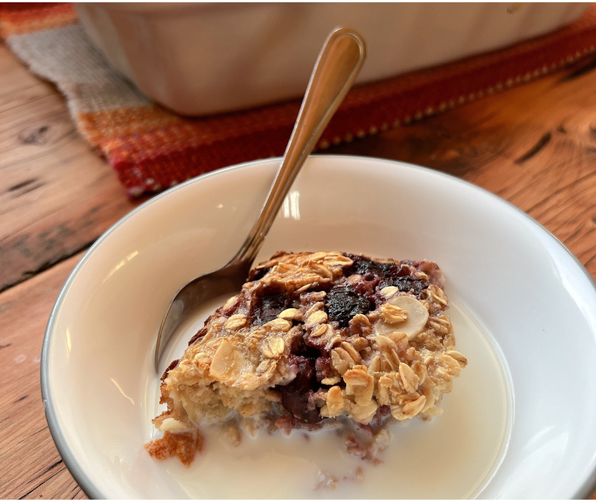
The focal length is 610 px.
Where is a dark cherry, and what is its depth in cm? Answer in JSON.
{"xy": [301, 391], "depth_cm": 19.4}
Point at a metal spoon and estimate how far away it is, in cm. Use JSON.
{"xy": [297, 150], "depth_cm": 25.5}
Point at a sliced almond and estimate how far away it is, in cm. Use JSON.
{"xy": [412, 319], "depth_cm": 20.3}
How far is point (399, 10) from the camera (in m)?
0.309
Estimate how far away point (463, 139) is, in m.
0.328
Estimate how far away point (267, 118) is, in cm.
33.3
